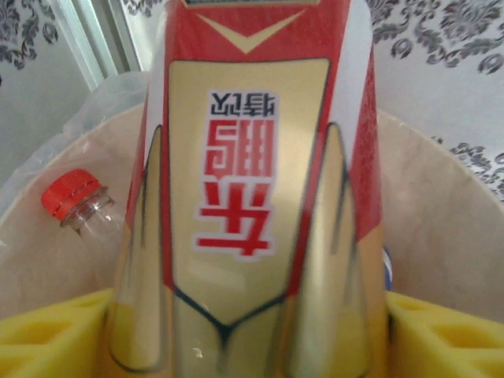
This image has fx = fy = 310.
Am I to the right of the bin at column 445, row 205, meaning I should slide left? no
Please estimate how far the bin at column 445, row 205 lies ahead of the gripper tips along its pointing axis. 9.2 centimetres
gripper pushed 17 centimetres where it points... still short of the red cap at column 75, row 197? no
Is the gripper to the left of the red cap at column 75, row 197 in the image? no
